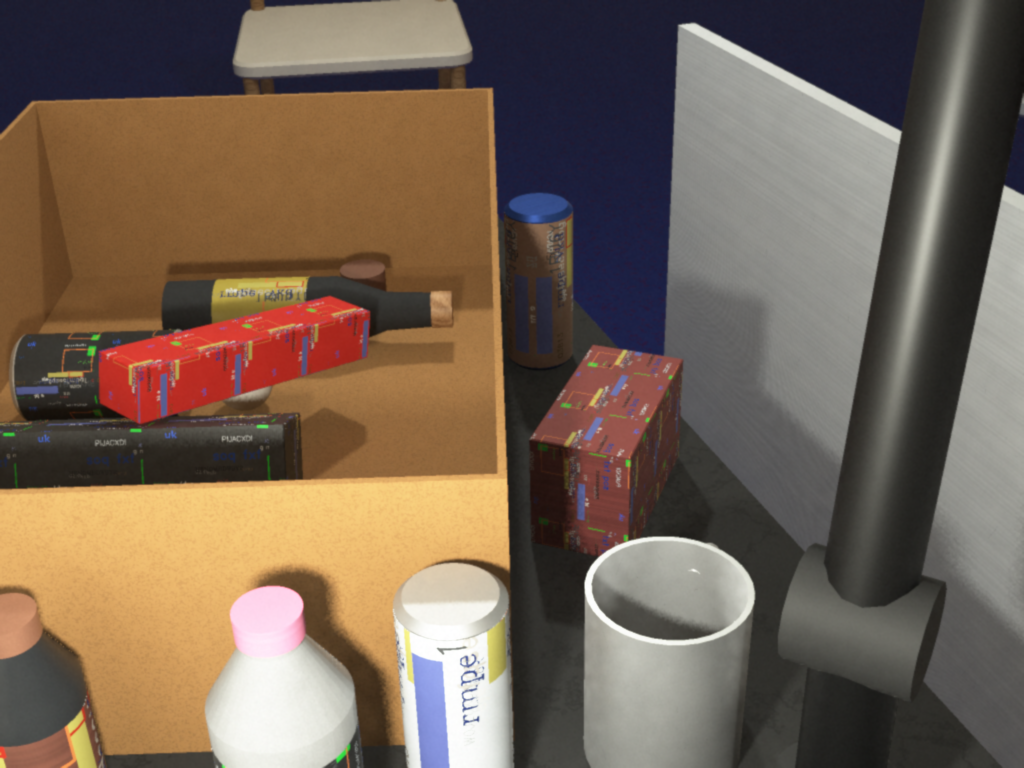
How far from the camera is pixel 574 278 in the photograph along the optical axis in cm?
257.6

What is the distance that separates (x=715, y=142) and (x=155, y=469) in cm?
83.1

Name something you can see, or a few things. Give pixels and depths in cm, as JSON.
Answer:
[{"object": "can", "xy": [539, 280], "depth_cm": 98.7}, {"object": "bottle", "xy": [281, 693], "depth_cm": 53.3}]

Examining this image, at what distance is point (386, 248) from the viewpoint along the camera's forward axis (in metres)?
1.189

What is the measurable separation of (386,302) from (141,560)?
1.489 feet

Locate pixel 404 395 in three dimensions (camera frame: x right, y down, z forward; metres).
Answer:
(-0.083, 0.009, 0.997)

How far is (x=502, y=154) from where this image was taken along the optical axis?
10.494 ft

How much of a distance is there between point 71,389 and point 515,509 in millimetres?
340

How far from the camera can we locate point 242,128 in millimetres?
1128

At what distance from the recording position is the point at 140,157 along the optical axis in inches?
44.84

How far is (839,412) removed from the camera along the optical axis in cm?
127.9

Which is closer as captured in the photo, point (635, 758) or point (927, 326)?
point (927, 326)

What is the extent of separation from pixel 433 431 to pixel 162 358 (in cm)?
21.5

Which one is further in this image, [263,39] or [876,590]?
[263,39]

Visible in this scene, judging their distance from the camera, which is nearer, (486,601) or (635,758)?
(486,601)

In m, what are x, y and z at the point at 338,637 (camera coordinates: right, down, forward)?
(-0.088, 0.128, 0.648)

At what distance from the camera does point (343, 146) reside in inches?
44.82

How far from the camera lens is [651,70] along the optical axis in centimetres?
378.2
